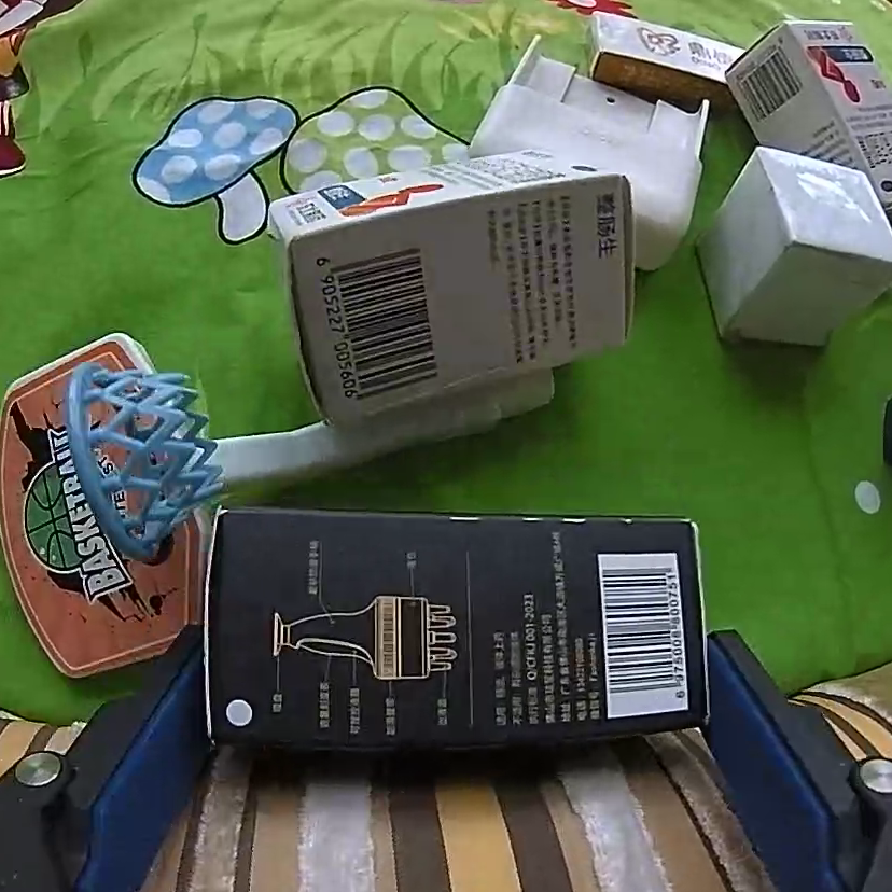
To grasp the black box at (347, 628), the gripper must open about 0.036 m.
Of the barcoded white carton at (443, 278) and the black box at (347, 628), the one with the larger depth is the barcoded white carton.
